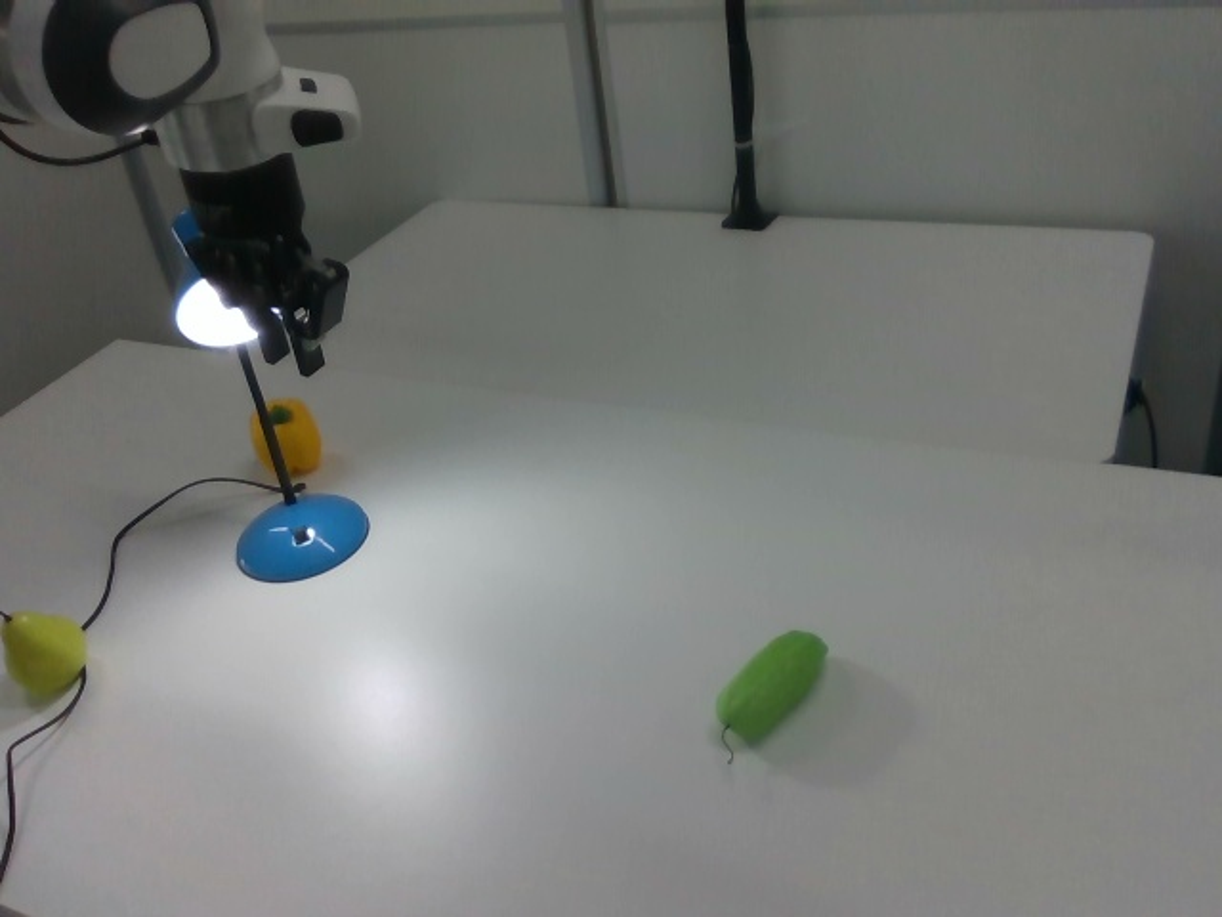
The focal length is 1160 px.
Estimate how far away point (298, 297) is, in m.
0.84
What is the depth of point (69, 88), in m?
0.62
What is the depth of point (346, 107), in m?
0.76
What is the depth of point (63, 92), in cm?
62.0
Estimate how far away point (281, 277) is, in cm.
82.1
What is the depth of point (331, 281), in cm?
80.8
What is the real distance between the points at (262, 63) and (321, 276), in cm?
14.3
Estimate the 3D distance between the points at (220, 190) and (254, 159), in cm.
3.3
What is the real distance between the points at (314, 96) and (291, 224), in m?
0.09
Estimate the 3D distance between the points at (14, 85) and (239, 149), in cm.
14.2
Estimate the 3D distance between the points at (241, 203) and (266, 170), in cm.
2.7
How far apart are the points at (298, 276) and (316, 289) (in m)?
0.04
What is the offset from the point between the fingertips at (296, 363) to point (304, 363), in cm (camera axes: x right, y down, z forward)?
1.3, 0.2, -2.6
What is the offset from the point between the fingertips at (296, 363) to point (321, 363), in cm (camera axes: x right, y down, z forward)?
2.4, 0.2, -2.0
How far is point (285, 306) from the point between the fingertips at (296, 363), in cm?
7.4
